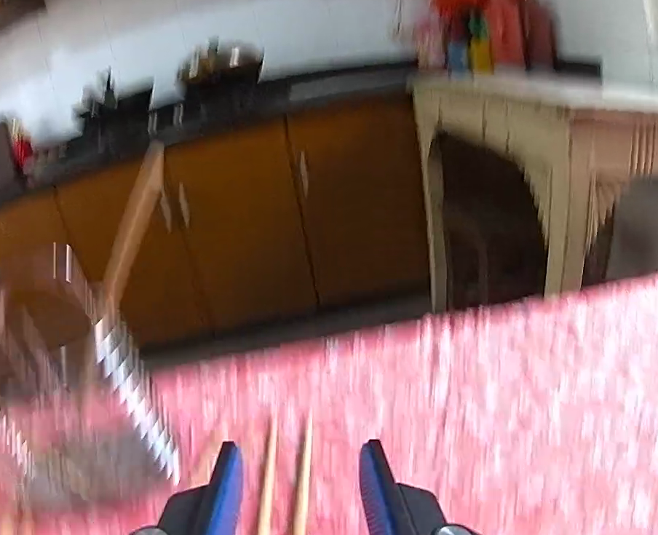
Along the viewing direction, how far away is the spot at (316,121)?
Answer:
approximately 50.5 in
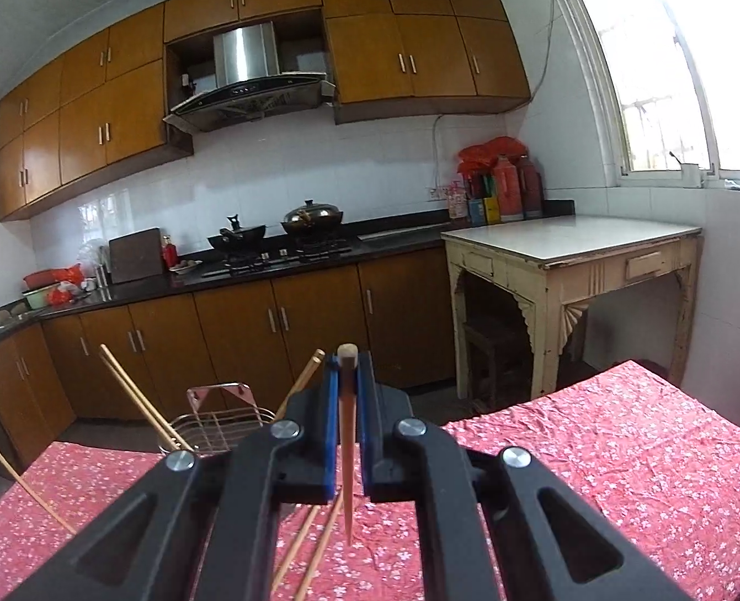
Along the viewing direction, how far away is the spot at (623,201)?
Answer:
approximately 44.4 in
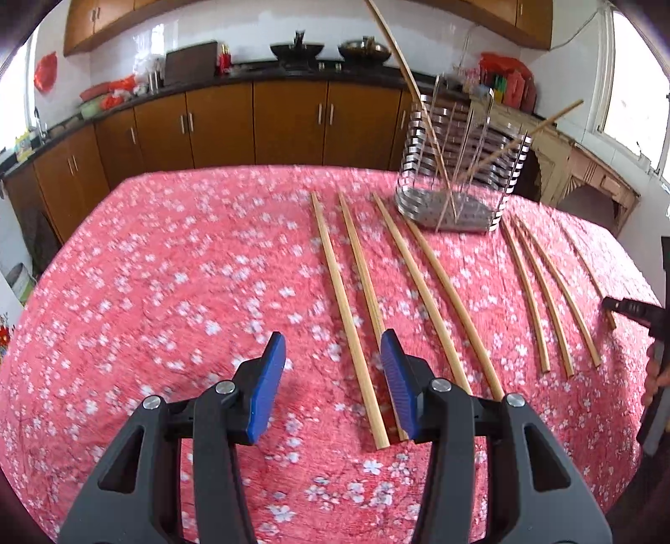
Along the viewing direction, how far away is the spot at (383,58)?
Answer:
approximately 42.3 in
